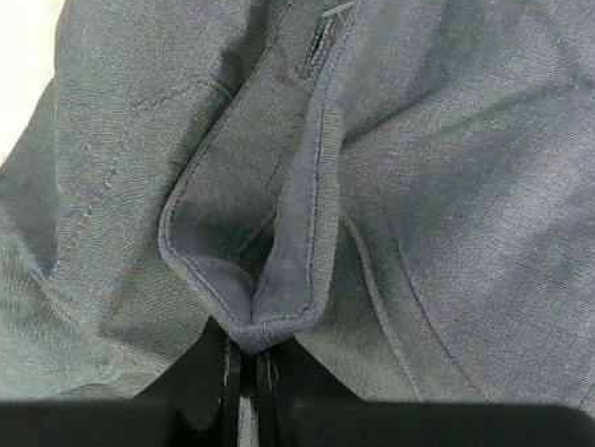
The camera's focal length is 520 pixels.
Less than 20 centimetres from the camera: is that where the spot at pixel (66, 275) is? Format: JSON
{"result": true}
Which of these two is further from the camera: the spot at pixel (330, 147), the spot at pixel (561, 301)? Format: JSON
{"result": "spot at pixel (561, 301)"}
What's the camera's distance to the grey shirt at (463, 185) in centimeters? Format: JSON
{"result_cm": 15.6}
Quick one: depth of the spot at pixel (245, 336) in centimeters? Format: JSON
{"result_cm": 10.6}
What's the depth of the spot at pixel (392, 324) in this frame in centimeters? Format: JSON
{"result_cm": 15.8}
If I'm looking through this camera, how far away is the spot at pixel (134, 104) in centimeters? Format: JSON
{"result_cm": 14.3}
i need the depth for the spot at pixel (285, 48)
I need it in centimeters. Format: JSON
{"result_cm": 15.2}
